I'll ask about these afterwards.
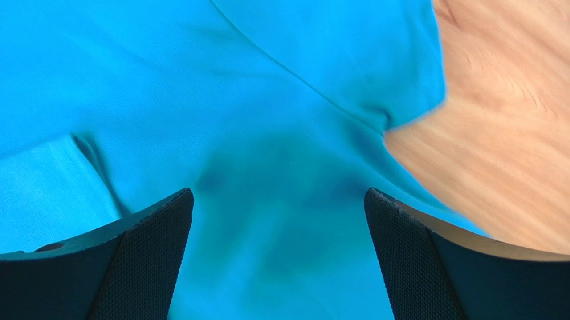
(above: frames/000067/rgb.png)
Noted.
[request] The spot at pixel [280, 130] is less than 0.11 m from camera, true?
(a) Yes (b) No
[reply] (b) No
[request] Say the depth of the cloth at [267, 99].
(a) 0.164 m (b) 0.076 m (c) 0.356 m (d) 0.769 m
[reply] (a) 0.164 m
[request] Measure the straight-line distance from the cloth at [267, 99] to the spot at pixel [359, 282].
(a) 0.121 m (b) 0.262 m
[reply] (a) 0.121 m
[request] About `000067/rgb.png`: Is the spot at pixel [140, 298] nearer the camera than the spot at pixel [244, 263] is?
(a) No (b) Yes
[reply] (b) Yes
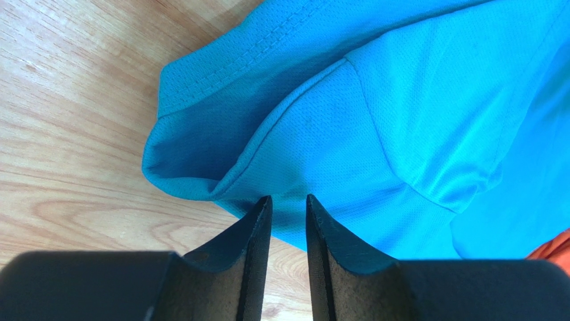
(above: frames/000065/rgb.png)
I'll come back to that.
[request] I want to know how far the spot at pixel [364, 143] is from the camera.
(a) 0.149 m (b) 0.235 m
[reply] (a) 0.149 m
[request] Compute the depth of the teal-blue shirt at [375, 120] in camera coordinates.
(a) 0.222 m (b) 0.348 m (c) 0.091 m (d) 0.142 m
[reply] (d) 0.142 m
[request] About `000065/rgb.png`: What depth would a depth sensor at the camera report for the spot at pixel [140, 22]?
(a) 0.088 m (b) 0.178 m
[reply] (a) 0.088 m
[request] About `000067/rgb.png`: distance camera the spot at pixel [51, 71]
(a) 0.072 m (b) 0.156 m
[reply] (b) 0.156 m
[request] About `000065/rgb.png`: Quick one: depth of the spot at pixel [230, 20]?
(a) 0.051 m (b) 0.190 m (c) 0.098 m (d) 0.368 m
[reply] (c) 0.098 m
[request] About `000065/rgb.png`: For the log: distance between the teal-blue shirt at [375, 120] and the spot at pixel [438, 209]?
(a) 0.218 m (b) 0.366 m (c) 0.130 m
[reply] (c) 0.130 m
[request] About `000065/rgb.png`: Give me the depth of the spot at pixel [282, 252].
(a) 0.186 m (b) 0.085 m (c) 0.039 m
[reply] (a) 0.186 m
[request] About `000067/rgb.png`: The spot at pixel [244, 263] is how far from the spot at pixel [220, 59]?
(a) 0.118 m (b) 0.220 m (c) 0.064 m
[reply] (a) 0.118 m
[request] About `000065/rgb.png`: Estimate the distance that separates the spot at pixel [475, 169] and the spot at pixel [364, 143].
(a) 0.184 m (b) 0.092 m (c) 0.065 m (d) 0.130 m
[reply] (d) 0.130 m
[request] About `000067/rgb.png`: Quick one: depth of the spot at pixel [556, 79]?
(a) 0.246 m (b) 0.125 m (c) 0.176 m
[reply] (c) 0.176 m
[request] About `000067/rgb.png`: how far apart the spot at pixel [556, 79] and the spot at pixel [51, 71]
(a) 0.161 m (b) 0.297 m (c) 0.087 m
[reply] (b) 0.297 m
